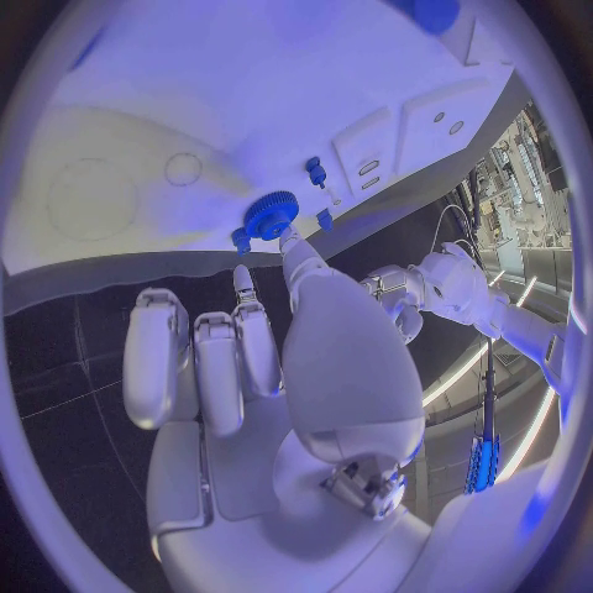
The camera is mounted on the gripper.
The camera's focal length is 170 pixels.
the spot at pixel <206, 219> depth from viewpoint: 136 millimeters
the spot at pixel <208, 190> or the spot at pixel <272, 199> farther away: The spot at pixel <272, 199>
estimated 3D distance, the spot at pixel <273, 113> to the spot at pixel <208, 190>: 65 millimeters
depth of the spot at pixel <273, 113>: 72 millimeters
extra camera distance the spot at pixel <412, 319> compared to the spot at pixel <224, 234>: 44 millimeters
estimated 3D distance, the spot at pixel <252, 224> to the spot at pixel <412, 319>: 251 millimeters
